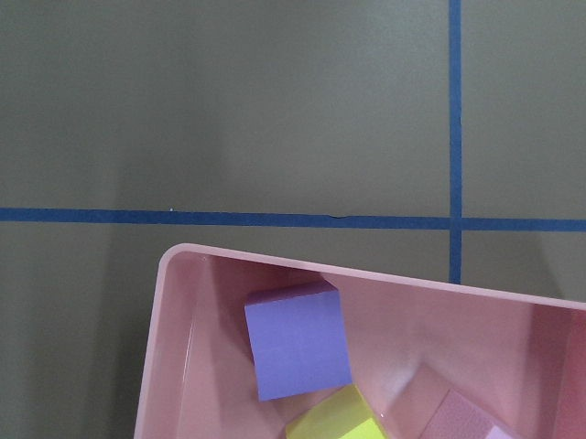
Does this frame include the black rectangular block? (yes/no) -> No.
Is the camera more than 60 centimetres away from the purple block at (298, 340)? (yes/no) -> No.
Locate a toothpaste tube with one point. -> Not in the image.
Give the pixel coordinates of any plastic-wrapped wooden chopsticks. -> Not visible.
